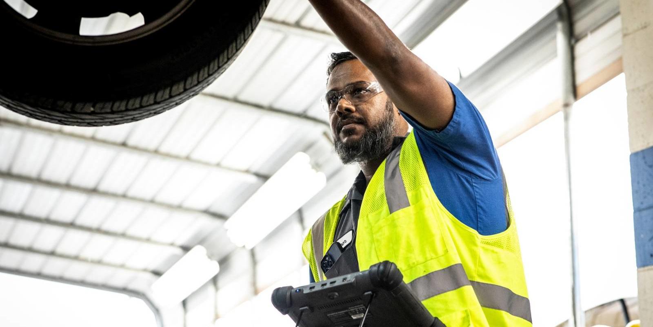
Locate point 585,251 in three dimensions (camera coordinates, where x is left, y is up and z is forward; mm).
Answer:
(-1651, -558, 4922)

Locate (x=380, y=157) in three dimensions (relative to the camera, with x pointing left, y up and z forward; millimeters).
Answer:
(-188, 21, 2709)

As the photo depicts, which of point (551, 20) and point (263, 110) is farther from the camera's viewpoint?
point (263, 110)

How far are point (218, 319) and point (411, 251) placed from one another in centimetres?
906

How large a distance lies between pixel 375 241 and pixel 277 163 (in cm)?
670

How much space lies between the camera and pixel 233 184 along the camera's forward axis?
9.30m

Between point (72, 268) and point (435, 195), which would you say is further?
point (72, 268)

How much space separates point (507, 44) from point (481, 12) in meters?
0.35

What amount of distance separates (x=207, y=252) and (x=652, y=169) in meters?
8.34

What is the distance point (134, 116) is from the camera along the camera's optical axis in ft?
7.01

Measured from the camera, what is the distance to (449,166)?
7.14 feet

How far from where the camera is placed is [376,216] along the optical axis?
217 centimetres

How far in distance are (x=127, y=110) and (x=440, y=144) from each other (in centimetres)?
87

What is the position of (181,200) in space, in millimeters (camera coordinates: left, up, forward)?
(1850, -471, 9844)

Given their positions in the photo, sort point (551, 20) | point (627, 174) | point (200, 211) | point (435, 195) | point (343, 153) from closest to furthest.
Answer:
point (435, 195) < point (343, 153) < point (627, 174) < point (551, 20) < point (200, 211)

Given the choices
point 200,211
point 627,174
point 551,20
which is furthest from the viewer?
point 200,211

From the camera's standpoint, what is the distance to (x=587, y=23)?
5.46 m

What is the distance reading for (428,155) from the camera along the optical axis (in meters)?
2.21

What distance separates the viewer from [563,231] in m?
5.16

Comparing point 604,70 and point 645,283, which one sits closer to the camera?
point 645,283

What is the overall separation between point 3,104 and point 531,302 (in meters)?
4.11

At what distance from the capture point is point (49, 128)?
811 centimetres

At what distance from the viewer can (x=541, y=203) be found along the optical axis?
17.9 ft
